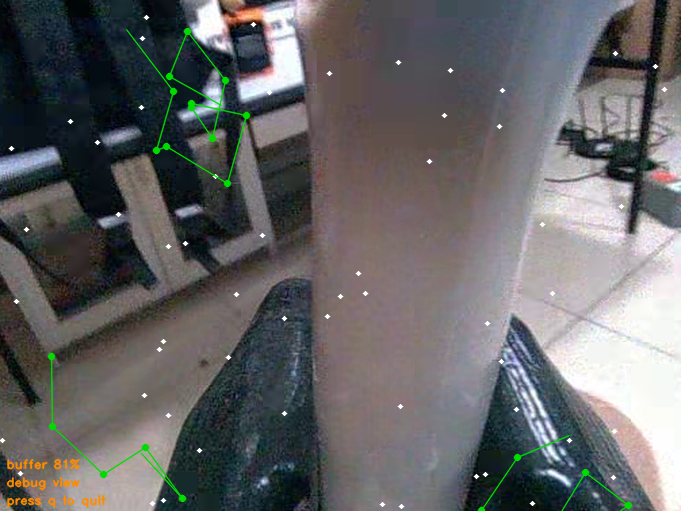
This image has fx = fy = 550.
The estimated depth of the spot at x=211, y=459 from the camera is 5.6 centimeters.
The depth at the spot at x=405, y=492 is 6.4 centimeters.
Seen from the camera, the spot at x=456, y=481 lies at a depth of 6.4 centimeters.
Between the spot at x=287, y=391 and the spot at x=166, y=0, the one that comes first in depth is the spot at x=287, y=391.
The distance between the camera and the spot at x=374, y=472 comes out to 6.3 centimeters.
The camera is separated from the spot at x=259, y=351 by 6.6 centimeters.
